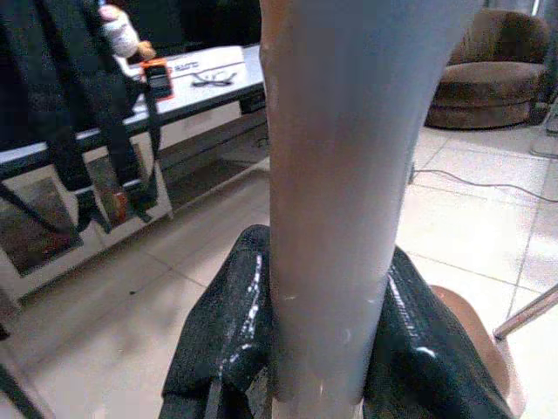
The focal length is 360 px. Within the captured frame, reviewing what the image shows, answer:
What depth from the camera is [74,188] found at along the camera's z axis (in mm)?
589

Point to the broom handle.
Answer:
(344, 174)

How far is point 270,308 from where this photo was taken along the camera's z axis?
6.5 centimetres

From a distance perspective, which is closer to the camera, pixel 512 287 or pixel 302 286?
pixel 302 286

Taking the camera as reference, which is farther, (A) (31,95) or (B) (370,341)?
(A) (31,95)

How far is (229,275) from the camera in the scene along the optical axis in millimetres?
69

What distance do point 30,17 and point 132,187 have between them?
275 mm

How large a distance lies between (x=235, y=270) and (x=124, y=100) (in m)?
0.69

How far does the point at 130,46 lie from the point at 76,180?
0.33 meters

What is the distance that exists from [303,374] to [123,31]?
80.4 centimetres

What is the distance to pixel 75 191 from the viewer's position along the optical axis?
23.35 inches

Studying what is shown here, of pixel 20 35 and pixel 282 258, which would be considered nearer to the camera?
pixel 282 258

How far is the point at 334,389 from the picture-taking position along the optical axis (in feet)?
0.22

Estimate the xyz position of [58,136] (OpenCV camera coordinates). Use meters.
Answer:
(-0.348, -0.116, 0.551)

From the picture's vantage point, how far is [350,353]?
0.203ft

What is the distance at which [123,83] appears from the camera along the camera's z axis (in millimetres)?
663

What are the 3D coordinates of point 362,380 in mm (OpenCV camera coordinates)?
(16, 33, 69)

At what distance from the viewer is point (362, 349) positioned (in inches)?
2.49
